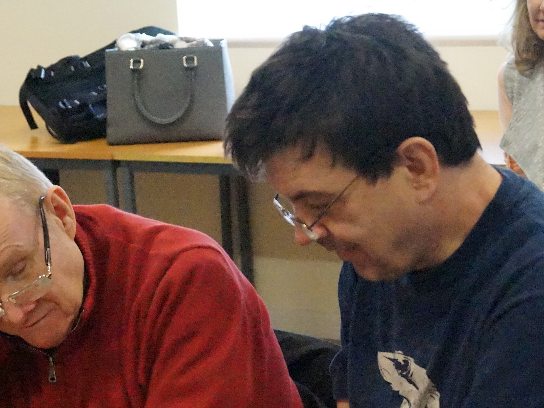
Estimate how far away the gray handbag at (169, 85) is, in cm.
425.4
